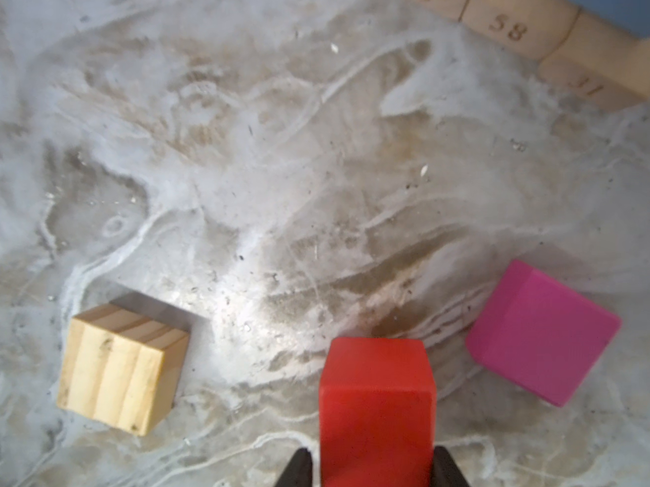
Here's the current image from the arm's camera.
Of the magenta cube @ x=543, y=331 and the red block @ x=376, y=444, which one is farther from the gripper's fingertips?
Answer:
magenta cube
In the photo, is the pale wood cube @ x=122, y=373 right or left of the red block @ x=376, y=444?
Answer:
left
